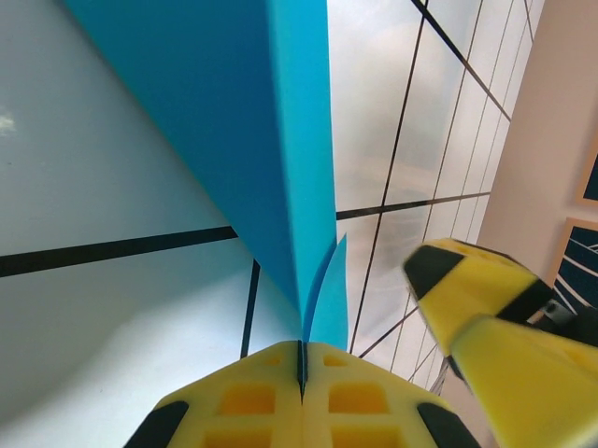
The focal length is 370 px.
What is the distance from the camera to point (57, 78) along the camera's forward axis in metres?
0.06

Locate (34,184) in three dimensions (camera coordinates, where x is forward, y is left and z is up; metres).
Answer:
(0.065, 0.047, 0.007)

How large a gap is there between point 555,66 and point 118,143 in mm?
636

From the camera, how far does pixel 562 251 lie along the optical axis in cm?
54.3

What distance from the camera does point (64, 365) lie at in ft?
0.26

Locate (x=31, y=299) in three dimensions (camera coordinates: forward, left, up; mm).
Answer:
(70, 51, -14)

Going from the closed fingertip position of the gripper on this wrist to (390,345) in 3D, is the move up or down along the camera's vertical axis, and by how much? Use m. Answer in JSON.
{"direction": "down", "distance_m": 0.061}

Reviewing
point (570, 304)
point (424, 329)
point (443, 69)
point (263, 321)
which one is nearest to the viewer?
point (263, 321)

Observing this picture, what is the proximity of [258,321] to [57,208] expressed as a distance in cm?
8.2

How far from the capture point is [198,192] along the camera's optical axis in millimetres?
96

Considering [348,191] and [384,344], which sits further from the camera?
[384,344]

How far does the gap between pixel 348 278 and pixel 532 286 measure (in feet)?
0.28

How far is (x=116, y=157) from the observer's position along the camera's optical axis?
7.6 cm

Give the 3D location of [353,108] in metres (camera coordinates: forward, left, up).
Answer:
(0.149, -0.023, 0.048)

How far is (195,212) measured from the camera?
0.10m

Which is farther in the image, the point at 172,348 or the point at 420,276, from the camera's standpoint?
the point at 420,276

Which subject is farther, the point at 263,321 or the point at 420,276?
the point at 420,276

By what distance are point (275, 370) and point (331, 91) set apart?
98 mm

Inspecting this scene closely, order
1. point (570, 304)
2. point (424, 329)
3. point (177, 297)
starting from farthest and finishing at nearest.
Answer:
point (570, 304)
point (424, 329)
point (177, 297)

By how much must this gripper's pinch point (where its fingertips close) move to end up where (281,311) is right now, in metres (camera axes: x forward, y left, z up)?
(0.052, 0.008, 0.001)

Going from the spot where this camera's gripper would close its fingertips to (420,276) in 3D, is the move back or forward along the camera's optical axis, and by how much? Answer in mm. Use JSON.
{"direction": "forward", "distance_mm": 72}

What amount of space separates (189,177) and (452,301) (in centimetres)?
13.3

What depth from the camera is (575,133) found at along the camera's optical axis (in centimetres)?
51.7

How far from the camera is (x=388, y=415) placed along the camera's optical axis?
60 millimetres

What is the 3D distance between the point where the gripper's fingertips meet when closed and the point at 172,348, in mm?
38

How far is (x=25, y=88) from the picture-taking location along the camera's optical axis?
6.1 cm

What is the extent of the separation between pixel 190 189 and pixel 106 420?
0.06 metres
